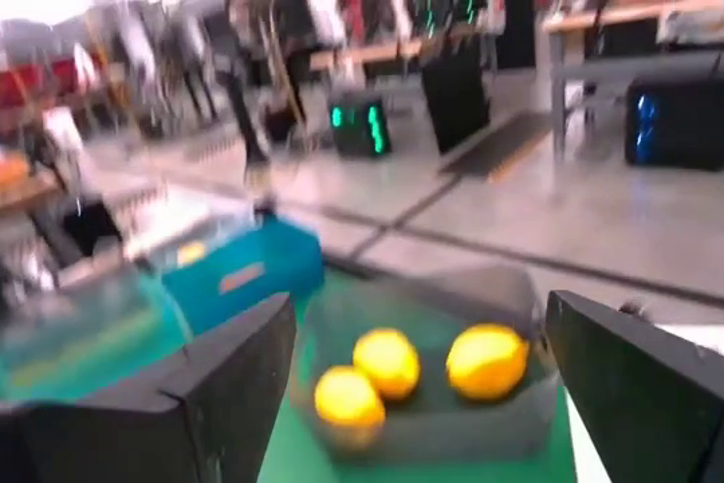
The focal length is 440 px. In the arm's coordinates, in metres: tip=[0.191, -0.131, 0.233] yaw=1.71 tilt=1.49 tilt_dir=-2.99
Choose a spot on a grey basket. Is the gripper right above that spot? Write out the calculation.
Grey basket: at (414, 401)
Going straight down, the gripper lands: below the picture
Offset right in the picture ≈ -0.029 m
Offset up in the picture ≈ 0.201 m
Picture right, in the arm's axes = (cos(yaw), sin(yaw)) = (cos(1.71), sin(1.71)) = (-0.139, 0.990)
Picture up, in the arm's axes = (-sin(yaw), cos(yaw)) = (-0.990, -0.139)
Move = offset right * picture right + offset up * picture up = -0.029 * (-0.139, 0.990) + 0.201 * (-0.990, -0.139) = (-0.195, -0.057) m
Goal = tip + move = (0.191, -0.131) + (-0.195, -0.057) = (-0.004, -0.188) m
Length of the move = sqrt((-0.195)^2 + (-0.057)^2) = 0.203 m
Lined up (within 0.02 m)? 0.203 >= 0.02, so no
